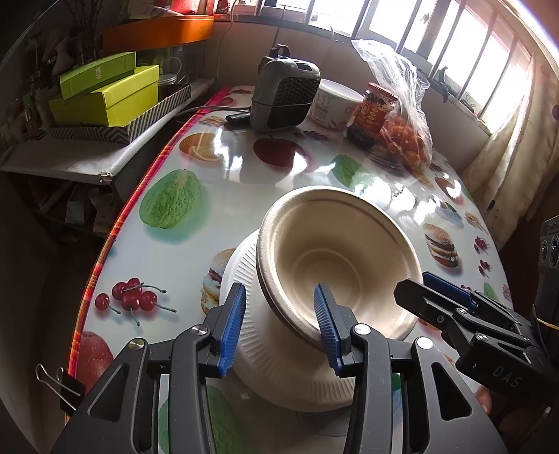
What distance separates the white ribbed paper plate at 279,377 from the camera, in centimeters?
The depth is 12.1 cm.
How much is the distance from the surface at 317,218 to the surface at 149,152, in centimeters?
Roughly 36.1 cm in a straight line.
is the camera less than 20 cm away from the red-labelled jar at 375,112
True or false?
false
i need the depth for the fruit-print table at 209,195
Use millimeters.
Looks like 238 mm.
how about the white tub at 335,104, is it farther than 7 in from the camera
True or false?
true
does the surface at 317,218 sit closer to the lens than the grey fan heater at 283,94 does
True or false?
true
